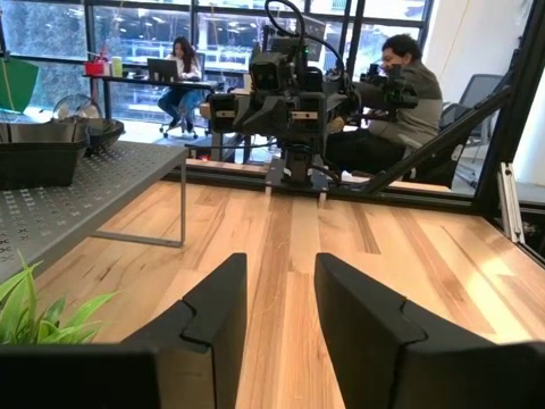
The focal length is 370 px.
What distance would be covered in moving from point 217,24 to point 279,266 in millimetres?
4325

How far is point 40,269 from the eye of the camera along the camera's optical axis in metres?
0.20

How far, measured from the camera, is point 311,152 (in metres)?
0.72

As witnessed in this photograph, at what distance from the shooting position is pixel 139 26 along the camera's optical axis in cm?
414.7

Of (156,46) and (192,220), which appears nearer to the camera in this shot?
(192,220)

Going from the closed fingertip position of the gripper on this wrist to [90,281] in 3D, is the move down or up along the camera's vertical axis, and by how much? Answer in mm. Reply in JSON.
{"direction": "down", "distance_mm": 66}

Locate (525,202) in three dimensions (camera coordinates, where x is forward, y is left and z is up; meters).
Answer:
(0.742, -0.491, 0.003)

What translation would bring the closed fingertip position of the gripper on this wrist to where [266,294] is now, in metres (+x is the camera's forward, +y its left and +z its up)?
(0.305, 0.011, -0.082)

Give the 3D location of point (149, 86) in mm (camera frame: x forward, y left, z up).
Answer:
(4372, 1495, 1422)

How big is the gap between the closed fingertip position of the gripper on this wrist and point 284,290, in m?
0.33

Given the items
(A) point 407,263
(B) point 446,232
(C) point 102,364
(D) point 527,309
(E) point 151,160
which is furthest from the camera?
(B) point 446,232

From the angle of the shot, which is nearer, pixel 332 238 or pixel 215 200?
pixel 332 238

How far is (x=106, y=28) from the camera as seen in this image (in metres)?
4.14

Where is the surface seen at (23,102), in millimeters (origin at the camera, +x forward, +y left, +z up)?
(4237, 3010, 1228)

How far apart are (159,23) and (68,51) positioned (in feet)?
3.74

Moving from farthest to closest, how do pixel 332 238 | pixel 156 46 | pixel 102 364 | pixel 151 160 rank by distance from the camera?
1. pixel 156 46
2. pixel 332 238
3. pixel 151 160
4. pixel 102 364

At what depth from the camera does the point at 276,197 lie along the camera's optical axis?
0.73 metres

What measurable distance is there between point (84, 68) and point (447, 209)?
15.136 ft

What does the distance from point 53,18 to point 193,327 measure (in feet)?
17.00

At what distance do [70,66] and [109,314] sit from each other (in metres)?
4.82

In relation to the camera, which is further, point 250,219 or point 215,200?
point 215,200

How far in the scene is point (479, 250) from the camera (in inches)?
22.96

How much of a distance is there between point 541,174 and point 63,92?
535.7cm

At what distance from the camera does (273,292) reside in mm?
421

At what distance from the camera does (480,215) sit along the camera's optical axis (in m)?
0.73

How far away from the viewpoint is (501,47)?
12.225ft

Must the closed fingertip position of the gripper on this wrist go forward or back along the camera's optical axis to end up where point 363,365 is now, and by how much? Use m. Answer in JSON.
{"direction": "back", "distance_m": 0.036}
